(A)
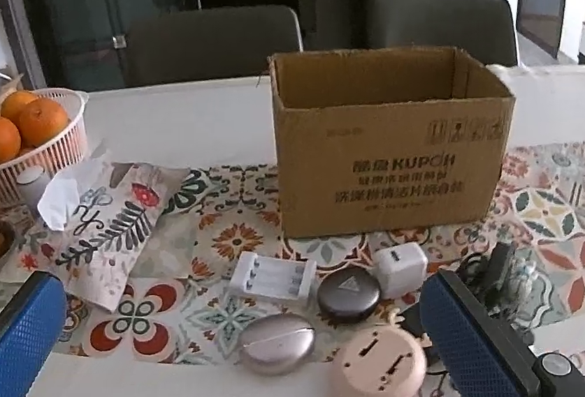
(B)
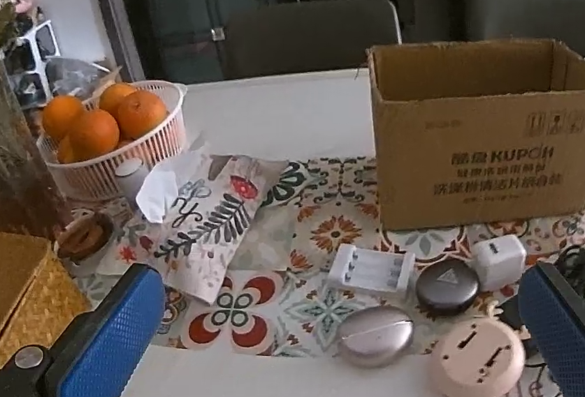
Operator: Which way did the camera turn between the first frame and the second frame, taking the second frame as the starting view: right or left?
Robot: Right
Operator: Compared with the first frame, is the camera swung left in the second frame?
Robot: Yes
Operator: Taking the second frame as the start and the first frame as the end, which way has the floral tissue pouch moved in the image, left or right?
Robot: Left
